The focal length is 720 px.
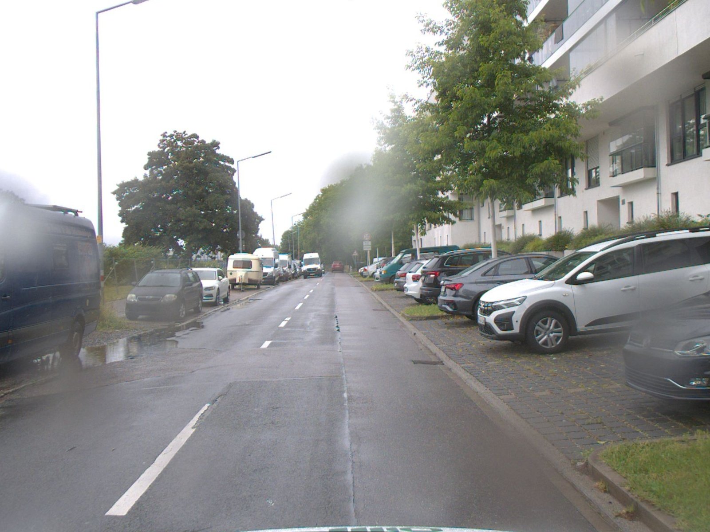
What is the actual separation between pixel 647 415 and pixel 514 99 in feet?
38.6

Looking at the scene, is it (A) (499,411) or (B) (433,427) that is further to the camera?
(A) (499,411)

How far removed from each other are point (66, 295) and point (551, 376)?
840cm

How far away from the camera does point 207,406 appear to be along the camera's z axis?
7.78 meters

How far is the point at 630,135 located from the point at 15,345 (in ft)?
89.7

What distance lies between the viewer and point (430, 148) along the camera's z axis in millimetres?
17763

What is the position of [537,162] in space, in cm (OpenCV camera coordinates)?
(455, -248, 1794)

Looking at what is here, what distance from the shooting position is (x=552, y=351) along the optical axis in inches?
429

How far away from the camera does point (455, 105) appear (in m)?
19.8

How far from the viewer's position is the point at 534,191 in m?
19.2

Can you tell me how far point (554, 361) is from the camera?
34.7 ft

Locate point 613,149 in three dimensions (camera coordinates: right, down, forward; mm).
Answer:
(11511, -4925, 31927)

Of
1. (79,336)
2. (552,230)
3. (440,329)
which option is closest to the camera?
(79,336)

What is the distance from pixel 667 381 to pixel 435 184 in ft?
108

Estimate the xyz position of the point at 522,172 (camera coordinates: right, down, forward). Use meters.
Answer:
(4.10, -2.19, 17.59)

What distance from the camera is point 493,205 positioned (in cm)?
1764

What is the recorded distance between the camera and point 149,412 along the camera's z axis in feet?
25.2

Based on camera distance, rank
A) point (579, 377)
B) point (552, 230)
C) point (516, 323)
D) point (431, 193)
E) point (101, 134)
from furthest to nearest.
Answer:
point (552, 230)
point (431, 193)
point (101, 134)
point (516, 323)
point (579, 377)

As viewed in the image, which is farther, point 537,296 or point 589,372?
point 537,296

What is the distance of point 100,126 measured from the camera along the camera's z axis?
19.9 meters

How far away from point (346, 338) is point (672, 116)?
1803 centimetres

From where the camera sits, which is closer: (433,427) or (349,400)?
(433,427)

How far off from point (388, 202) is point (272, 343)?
22953 mm
